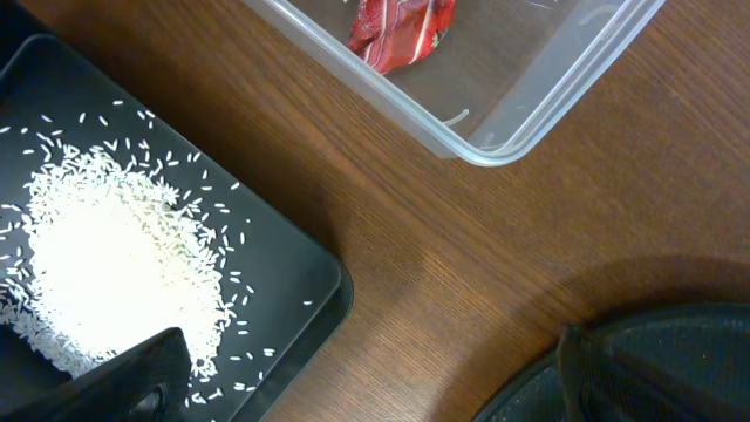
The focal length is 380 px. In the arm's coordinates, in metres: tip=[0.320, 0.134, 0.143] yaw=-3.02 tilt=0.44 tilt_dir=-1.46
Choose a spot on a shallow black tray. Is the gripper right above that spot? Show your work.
Shallow black tray: pixel (55, 87)
Where the gripper would land: (374, 259)
Offset right in the image ~ -0.200 m
Offset up in the image ~ 0.107 m
Image right, in the arm's axes = (cos(yaw), sin(yaw)) = (cos(-3.02), sin(-3.02)) = (-0.993, -0.121)
Image up, in the arm's axes = (-sin(yaw), cos(yaw)) = (0.121, -0.993)
Move = offset right * image right + offset up * image up = -0.200 * (-0.993, -0.121) + 0.107 * (0.121, -0.993) = (0.212, -0.082) m
Target = tip + move = (0.320, 0.134) + (0.212, -0.082) = (0.532, 0.052) m
Distance to move = sqrt(0.212**2 + (-0.082)**2) = 0.227 m
Lined up (within 0.02 m)? 0.227 >= 0.02, so no
